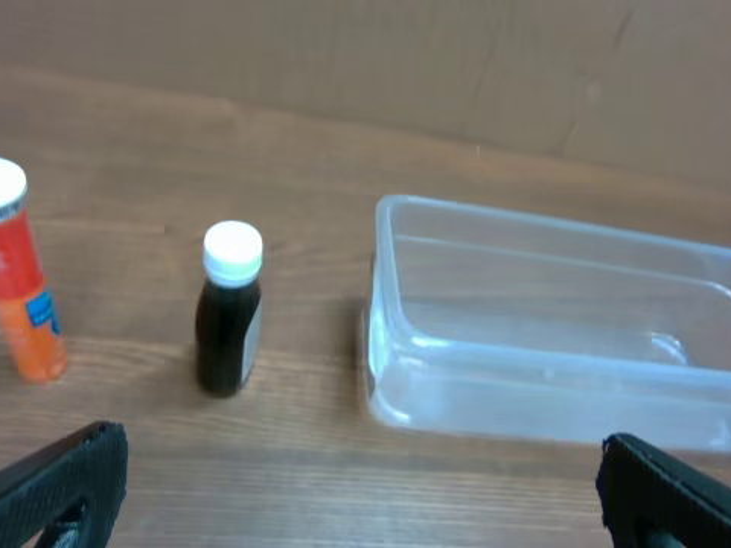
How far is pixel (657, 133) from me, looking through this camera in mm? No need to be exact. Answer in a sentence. That's 681 millimeters.
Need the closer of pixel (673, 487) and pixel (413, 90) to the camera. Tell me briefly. Pixel (673, 487), by the look of it.
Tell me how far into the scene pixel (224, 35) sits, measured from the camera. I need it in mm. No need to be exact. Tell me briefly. Close to 559 millimeters.
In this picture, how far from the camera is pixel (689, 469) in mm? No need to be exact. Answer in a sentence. The camera is 76 millimeters from pixel (689, 469).
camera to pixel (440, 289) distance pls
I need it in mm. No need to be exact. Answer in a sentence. It's about 406 millimeters away.
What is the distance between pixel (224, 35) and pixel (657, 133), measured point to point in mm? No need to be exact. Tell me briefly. Close to 581 millimeters.
